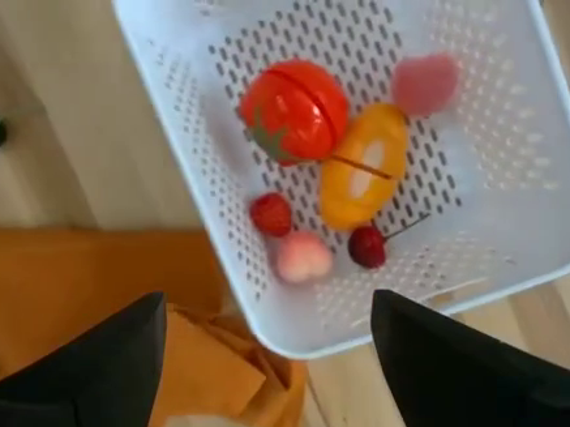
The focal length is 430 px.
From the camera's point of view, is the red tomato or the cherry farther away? the cherry
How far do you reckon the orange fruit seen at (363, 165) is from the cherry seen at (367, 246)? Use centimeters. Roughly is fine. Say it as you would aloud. five centimetres
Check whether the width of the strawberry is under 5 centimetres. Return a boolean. true
